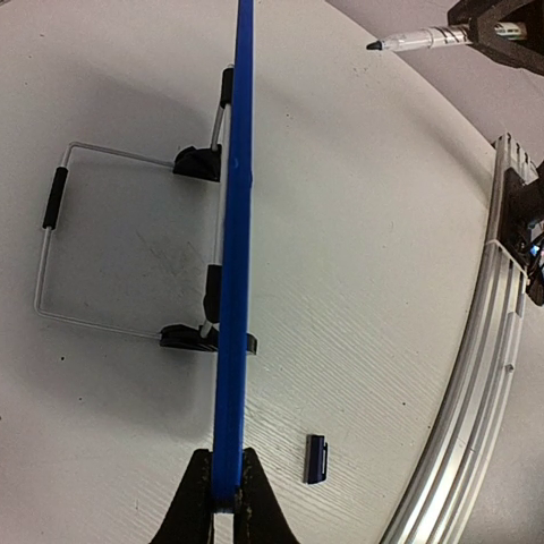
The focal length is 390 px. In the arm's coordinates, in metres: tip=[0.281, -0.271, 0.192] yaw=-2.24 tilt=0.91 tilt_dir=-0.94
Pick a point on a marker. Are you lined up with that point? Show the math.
Marker: at (438, 36)
Spot straight below the gripper: (147, 437)
Gap right in the picture: about 0.087 m
Gap up in the picture: about 0.164 m
Picture right, in the arm's axes = (cos(yaw), sin(yaw)) = (cos(-2.24), sin(-2.24)) = (-0.620, -0.784)
Picture up, in the arm's axes = (-sin(yaw), cos(yaw)) = (0.784, -0.620)
Move = gap right * picture right + gap up * picture up = 0.087 * (-0.620, -0.784) + 0.164 * (0.784, -0.620) = (0.075, -0.170) m
Goal = tip + move = (0.281, -0.271) + (0.075, -0.170) = (0.356, -0.441) m
Distance to move = sqrt(0.075^2 + (-0.170)^2) = 0.186 m
Lined up (within 0.02 m)? 0.186 >= 0.02, so no
